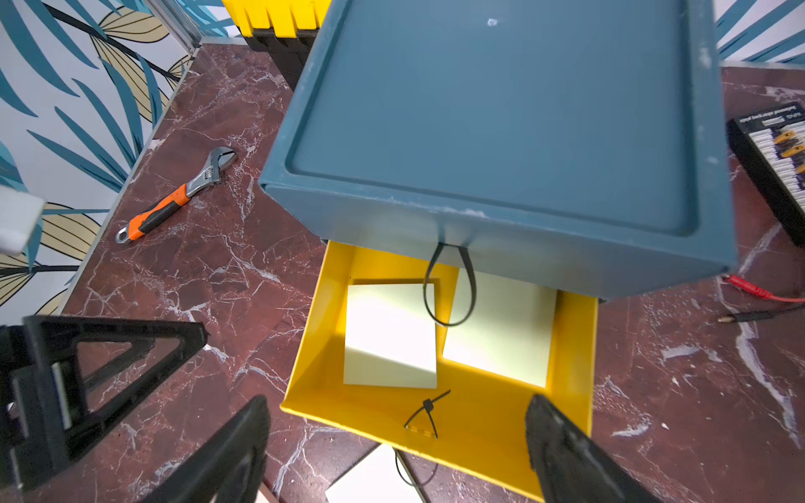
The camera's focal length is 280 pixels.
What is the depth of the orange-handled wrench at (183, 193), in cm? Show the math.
True size ≈ 19.6 cm
Edge pixels: (126, 242), (233, 151)
Apparent size = √((233 − 126)² + (242 − 151)²) = 140 px
Distance from the camera = focal length × true size / apparent size = 280 × 19.6 / 140 = 39.2 cm
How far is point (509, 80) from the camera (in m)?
0.128
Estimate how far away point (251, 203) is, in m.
0.406
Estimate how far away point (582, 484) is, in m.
0.068
